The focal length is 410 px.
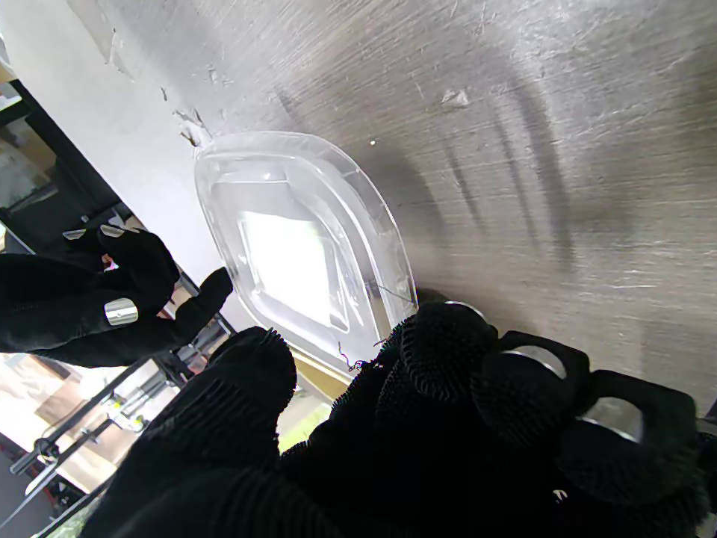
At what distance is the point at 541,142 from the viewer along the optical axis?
134 mm

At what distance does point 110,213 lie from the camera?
1689 mm

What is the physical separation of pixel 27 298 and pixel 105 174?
0.54 metres

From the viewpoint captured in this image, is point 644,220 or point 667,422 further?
point 644,220

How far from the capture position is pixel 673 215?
0.391 feet

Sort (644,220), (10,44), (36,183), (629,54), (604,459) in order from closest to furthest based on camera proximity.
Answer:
(604,459) < (629,54) < (644,220) < (10,44) < (36,183)

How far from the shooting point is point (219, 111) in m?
0.28

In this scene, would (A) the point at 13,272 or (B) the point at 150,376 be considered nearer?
(A) the point at 13,272

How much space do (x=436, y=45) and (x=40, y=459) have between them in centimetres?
204.2

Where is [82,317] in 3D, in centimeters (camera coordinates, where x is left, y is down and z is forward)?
(14.5, 2.6, 21.4)

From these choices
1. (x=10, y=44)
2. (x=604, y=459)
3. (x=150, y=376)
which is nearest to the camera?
(x=604, y=459)

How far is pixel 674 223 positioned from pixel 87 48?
1.494 ft

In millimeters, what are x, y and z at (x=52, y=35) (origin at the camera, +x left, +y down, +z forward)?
(303, -231, 412)

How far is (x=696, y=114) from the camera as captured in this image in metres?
0.10

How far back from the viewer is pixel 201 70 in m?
0.26

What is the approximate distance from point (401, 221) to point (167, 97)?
0.743 ft

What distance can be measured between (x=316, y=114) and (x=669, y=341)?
0.593 ft

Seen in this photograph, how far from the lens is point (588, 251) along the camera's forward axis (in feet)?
0.48

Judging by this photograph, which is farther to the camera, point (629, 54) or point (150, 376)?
point (150, 376)

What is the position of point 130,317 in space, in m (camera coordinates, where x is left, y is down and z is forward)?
(0.125, 0.027, 0.223)

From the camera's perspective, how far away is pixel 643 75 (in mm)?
103

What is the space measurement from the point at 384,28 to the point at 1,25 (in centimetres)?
63.7

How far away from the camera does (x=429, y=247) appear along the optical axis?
0.21m
